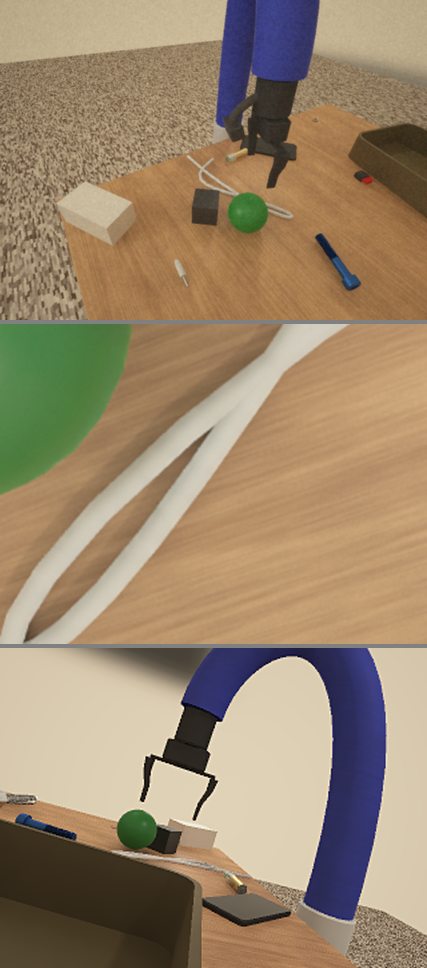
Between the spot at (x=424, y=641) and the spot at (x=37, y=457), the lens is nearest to the spot at (x=37, y=457).
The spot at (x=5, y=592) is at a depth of twenty centimetres.
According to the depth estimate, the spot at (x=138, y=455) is eighteen centimetres from the camera.
